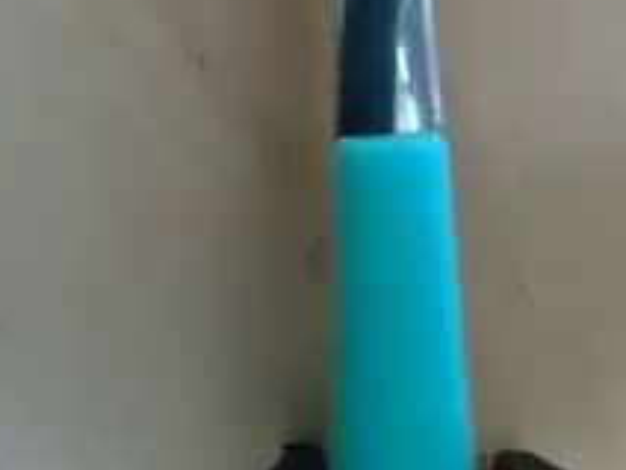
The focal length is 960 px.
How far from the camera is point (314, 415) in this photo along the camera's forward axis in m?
0.090

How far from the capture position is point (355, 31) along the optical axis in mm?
80

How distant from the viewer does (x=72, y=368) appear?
0.087 metres

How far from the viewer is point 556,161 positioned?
3.35 inches

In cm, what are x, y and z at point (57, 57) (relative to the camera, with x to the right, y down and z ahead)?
(-2.1, -1.4, 8.1)

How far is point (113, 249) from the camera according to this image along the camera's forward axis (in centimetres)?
8.5

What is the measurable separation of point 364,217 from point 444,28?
1.7cm

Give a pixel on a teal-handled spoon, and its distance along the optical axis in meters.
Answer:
(403, 373), 0.081 meters

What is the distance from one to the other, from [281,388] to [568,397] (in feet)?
0.090

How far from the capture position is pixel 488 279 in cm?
8.7

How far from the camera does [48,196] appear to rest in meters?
0.084

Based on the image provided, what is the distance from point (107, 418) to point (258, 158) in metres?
0.028

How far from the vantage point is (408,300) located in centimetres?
8.0

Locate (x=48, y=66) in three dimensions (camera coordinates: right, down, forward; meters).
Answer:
(-0.022, -0.014, 0.081)
